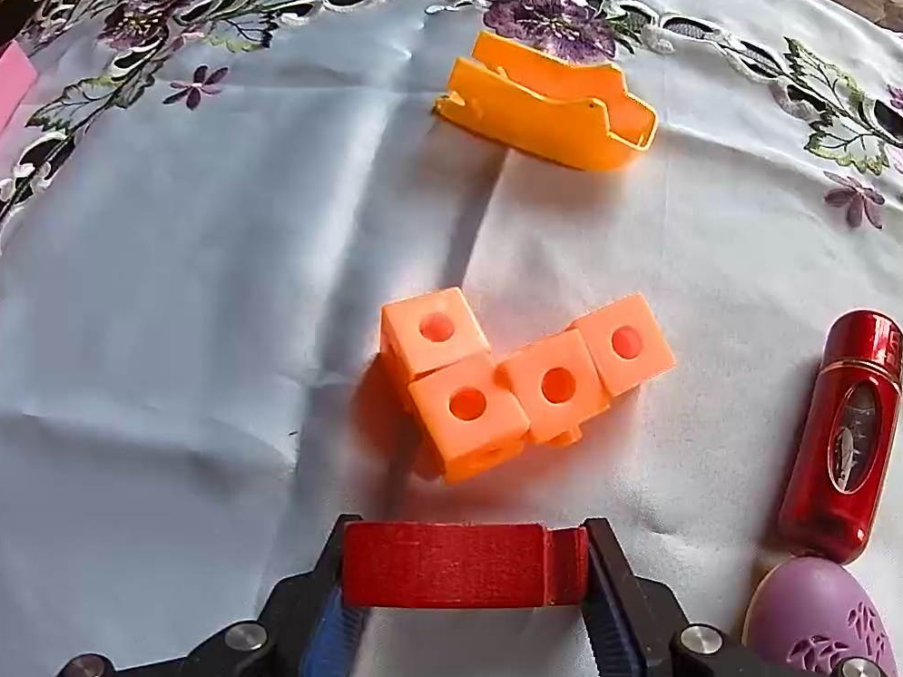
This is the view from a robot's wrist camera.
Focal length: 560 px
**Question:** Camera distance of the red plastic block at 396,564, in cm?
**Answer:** Approximately 9.6 cm.

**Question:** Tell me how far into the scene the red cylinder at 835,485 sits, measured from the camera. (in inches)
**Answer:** 4.3 in from the camera.

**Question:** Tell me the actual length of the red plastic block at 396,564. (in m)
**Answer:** Roughly 0.046 m at its longest.

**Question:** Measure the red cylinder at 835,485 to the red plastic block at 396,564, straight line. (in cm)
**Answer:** Roughly 10.0 cm.

